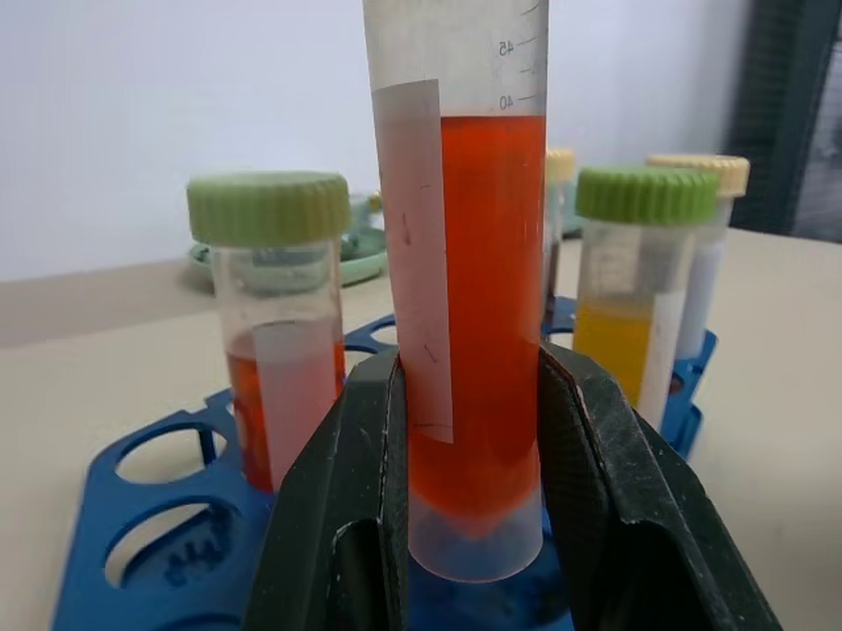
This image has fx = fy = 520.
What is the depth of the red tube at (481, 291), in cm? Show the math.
Physical size ≈ 2.5 cm
Endpoints: (392, 291), (542, 291)
Size in the image = 542 - 392 = 150 px
Depth = focal length * physical size / size in the image = 520 * 2.5 / 150 = 8.7 cm
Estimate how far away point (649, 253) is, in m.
0.128
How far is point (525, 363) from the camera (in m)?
0.087
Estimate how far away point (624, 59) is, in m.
0.847
